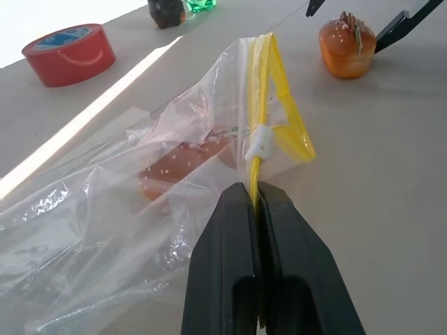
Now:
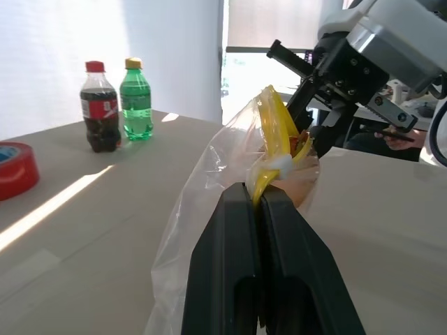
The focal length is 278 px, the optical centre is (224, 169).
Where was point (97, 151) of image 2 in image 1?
[163, 27]
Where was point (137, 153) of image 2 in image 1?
[203, 23]
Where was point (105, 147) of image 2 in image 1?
[170, 21]
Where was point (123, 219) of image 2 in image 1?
[198, 77]
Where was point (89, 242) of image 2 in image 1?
[169, 98]
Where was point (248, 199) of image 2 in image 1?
on the gripper
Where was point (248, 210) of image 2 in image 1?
on the gripper
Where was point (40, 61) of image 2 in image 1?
out of view
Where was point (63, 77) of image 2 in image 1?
out of view
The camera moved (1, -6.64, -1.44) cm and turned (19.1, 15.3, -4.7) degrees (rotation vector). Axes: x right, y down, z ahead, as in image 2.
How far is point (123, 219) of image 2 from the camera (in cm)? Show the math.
In image 1: (198, 77)
Lens distortion: small
With the camera's turn undone = (198, 77) rotated by (-19.1, -15.3, 4.7) degrees = (126, 166)
Disparity in y = 166 − 219 = -53 px
Pixels from centre = 166 − 169 = -3 px
Depth = (focal length × move down − pixels from centre × move ahead) / disparity = (278 × (-6.64) − (-3) × (-1.44)) / (-53) = (-1845.92 − 4.32) / (-53) = -1850.24 / (-53) = 34.9 cm
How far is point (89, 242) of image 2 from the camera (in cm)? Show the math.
In image 1: (169, 98)
Lens distortion: small
With the camera's turn undone = (169, 98) rotated by (-19.1, -15.3, 4.7) degrees = (91, 183)
Disparity in y = 183 − 242 = -59 px
Pixels from centre = 183 − 169 = 14 px
Depth = (focal length × move down − pixels from centre × move ahead) / disparity = (278 × (-6.64) − 14 × (-1.44)) / (-59) = (-1845.92 − (-20.16)) / (-59) = -1825.76 / (-59) = 30.9 cm
